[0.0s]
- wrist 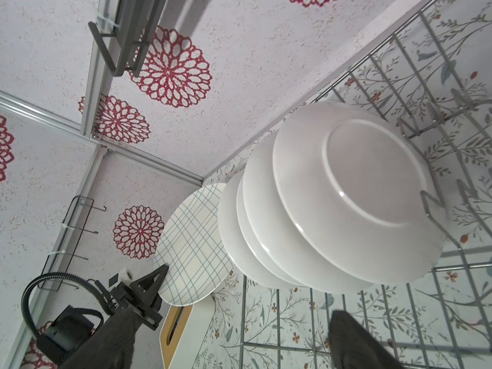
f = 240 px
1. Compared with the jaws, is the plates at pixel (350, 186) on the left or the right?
right
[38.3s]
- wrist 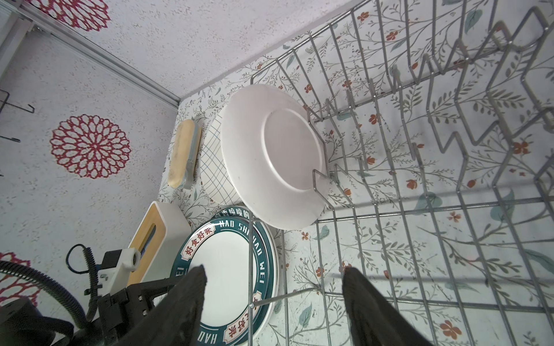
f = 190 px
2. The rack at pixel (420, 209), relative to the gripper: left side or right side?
right
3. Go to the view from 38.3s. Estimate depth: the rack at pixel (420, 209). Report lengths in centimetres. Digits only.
22.3
